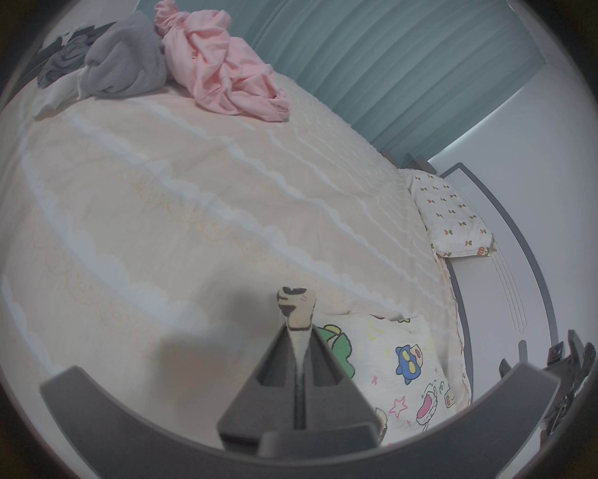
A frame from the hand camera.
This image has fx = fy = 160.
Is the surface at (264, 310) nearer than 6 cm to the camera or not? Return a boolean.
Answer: false
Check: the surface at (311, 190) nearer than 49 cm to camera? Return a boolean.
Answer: true
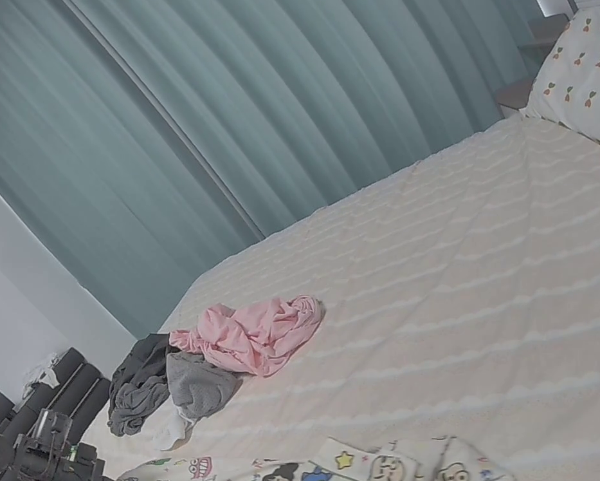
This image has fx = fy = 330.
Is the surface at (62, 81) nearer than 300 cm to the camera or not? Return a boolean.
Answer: true
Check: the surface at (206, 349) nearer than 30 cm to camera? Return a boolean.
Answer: false
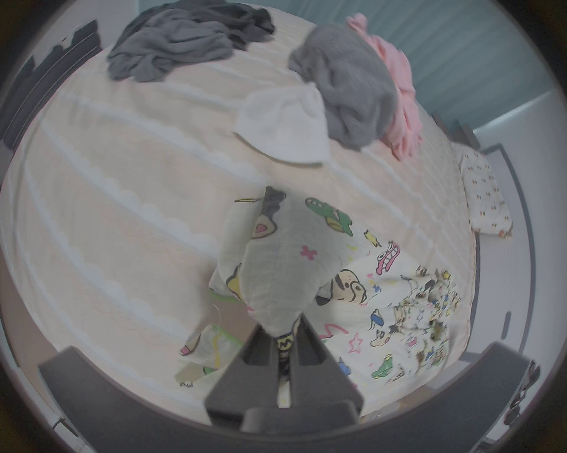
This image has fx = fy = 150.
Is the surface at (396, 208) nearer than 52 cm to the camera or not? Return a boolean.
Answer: true
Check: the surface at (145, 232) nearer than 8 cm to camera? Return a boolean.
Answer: false
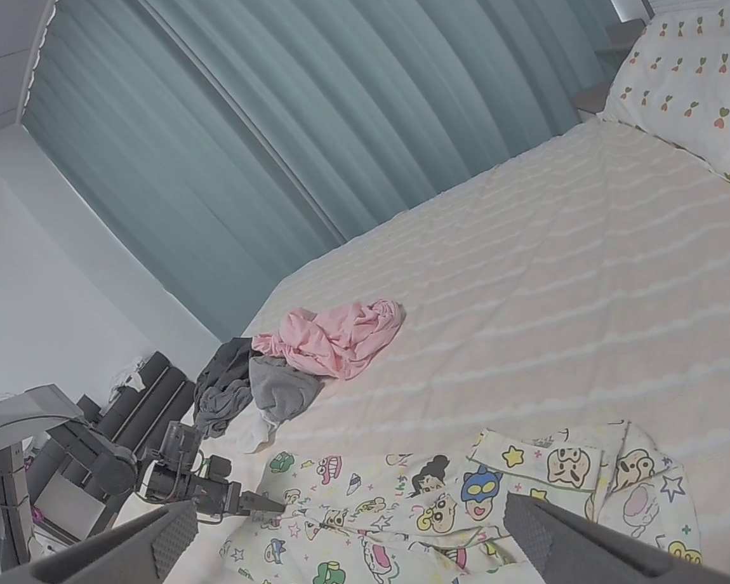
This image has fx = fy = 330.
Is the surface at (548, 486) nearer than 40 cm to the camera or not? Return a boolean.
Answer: true
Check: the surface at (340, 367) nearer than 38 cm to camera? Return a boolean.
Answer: false
